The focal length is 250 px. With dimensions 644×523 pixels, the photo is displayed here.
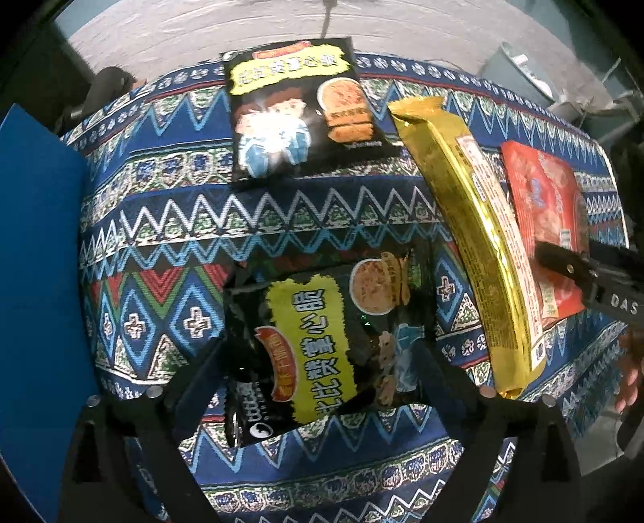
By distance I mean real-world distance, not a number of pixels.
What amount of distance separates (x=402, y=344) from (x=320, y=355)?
3.9cm

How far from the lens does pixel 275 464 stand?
0.117 meters

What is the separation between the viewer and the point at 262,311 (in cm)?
9.9

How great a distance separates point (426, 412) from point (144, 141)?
0.903ft

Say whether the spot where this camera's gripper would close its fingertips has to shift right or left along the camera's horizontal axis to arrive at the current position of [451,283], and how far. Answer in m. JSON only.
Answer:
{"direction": "right", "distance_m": 0.088}

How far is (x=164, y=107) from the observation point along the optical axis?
13.2 centimetres

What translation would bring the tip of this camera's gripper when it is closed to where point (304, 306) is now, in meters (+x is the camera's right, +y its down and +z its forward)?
(-0.007, -0.020, -0.029)

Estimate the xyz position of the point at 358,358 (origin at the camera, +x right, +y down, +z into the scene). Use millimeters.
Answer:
(16, 38, 104)

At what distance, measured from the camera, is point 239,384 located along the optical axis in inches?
3.82

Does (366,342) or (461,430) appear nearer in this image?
(461,430)

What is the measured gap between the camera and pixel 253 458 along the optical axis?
116 mm

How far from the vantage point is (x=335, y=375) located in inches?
4.01

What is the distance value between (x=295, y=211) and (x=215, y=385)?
0.325ft

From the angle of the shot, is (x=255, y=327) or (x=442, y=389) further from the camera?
(x=255, y=327)

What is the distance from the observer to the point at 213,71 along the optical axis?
13.7cm

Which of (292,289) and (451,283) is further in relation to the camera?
(451,283)

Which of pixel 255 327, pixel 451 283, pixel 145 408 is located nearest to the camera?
pixel 145 408

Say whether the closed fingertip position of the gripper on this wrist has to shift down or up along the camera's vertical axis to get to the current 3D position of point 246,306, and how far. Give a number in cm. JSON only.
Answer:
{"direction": "up", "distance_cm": 2.0}

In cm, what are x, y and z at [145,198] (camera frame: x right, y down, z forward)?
(-11.4, -4.7, 12.7)

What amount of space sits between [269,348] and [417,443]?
0.417ft

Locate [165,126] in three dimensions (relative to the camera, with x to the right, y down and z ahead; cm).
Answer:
(-11.4, -10.6, 13.1)

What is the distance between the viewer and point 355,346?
4.08 inches

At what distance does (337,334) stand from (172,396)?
0.070 meters

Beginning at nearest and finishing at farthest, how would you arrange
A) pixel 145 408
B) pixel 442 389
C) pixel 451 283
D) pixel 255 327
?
pixel 145 408 < pixel 442 389 < pixel 255 327 < pixel 451 283

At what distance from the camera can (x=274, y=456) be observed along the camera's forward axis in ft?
0.387

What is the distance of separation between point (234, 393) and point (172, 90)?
22.1 cm

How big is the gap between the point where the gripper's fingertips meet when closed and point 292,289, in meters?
0.041
